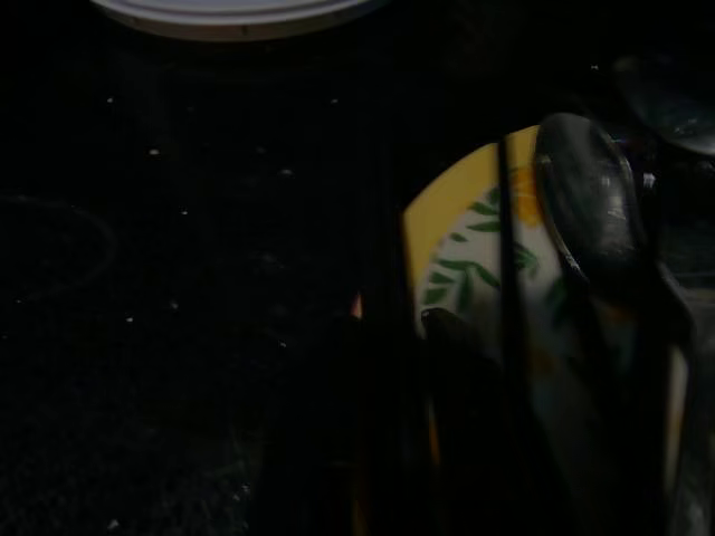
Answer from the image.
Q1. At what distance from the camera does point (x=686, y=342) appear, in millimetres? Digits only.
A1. 108

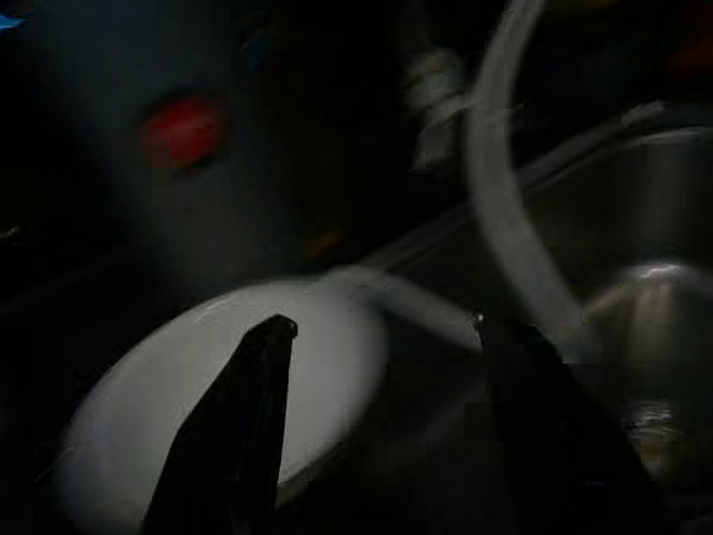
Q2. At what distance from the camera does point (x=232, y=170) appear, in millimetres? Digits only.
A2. 292

